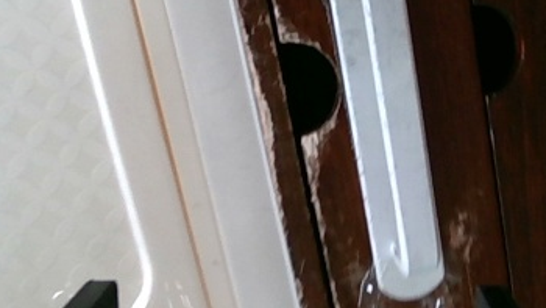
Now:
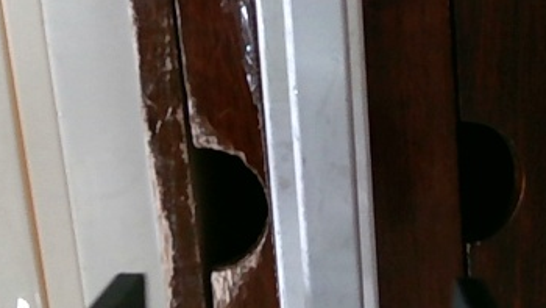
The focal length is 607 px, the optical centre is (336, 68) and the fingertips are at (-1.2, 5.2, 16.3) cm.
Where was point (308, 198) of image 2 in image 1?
[379, 56]
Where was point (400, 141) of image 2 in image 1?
[430, 23]
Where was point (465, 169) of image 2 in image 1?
[479, 40]
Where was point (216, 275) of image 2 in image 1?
[305, 138]
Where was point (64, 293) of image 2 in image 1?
[189, 169]
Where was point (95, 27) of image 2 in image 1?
out of view
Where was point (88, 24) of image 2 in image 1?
out of view
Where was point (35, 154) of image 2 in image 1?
[157, 64]
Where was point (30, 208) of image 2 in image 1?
[158, 107]
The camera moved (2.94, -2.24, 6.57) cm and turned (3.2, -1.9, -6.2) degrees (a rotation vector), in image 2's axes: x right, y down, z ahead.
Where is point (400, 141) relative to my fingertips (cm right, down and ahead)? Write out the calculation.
Same point in image 1: (430, 23)
Lens distortion: small
Corrected for the turn = (430, 23) rotated by (-3.2, 1.9, 6.2) degrees = (453, 68)
Shift in y = 68 - 141 = -73 px
Pixels from centre = 68 - 68 = 0 px
Depth = (focal length · move down - pixels from centre · move ahead) / shift = (607 · (-2.24) - 0 · 6.57) / (-73) = (-1359.68 - 0) / (-73) = -1359.68 / (-73) = 18.6 cm
Right of the camera = (x - centre x) · depth / focal length = (400 - 336) · 18.6 / 607 = 2.0 cm
Down from the camera = (y - centre y) · depth / focal length = (141 - 68) · 18.6 / 607 = 2.2 cm
From the fingertips = (right, down, depth) - fingertips = (2.0, 2.2, 18.6) - (-1.2, 5.2, 16.3) = (3.2, -3.0, 2.3) cm
Would closing now pinch that exact spot? no
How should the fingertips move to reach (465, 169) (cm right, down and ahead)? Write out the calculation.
Same point in image 1: (479, 40)
Lens distortion: small
Corrected for the turn = (479, 40) rotated by (-3.2, 1.9, 6.2) degrees = (501, 91)
Shift in y = 91 - 169 = -78 px
Pixels from centre = 91 - 68 = 23 px
Depth = (focal length · move down - pixels from centre · move ahead) / shift = (607 · (-2.24) - 23 · 6.57) / (-78) = (-1359.68 - 151.11) / (-78) = -1510.79 / (-78) = 19.4 cm
Right of the camera = (x - centre x) · depth / focal length = (465 - 336) · 19.4 / 607 = 4.1 cm
Down from the camera = (y - centre y) · depth / focal length = (169 - 68) · 19.4 / 607 = 3.2 cm
From the fingertips = (right, down, depth) - fingertips = (4.1, 3.2, 19.4) - (-1.2, 5.2, 16.3) = (5.3, -2.0, 3.1) cm
Would closing now pinch that exact spot? no
